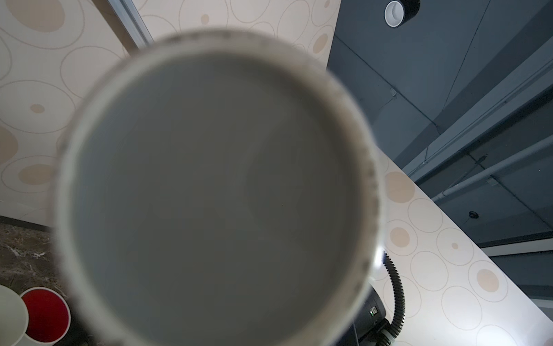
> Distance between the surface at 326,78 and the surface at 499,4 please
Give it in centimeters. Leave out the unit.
272.1
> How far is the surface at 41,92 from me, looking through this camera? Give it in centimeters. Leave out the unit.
37.5
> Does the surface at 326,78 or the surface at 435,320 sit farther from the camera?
surface at 435,320
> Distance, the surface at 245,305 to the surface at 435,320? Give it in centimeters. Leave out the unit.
80.7
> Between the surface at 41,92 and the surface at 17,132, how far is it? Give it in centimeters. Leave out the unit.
8.9
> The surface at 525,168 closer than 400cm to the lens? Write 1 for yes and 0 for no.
1
